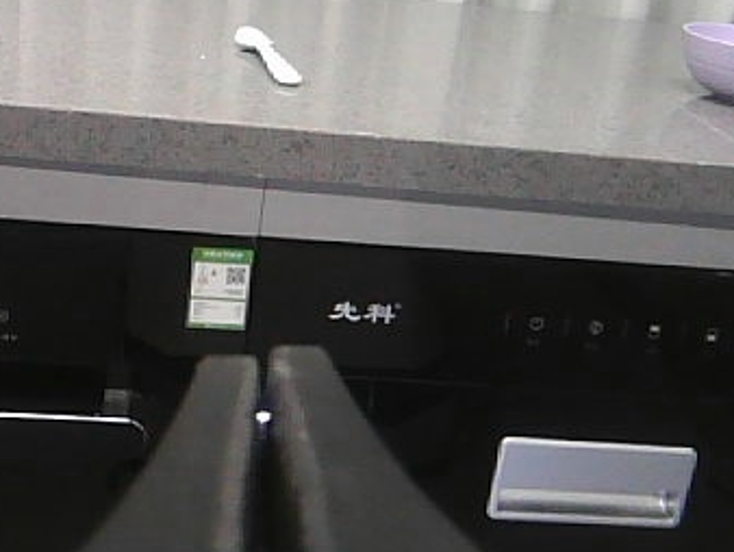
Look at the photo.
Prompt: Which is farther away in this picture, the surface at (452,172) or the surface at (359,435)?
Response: The surface at (452,172)

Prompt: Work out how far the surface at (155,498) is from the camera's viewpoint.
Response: 87 millimetres

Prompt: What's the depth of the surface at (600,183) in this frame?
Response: 784 millimetres

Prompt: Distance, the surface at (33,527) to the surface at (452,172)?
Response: 416 millimetres

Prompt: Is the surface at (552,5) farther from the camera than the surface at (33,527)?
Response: Yep

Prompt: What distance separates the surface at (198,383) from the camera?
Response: 106 millimetres

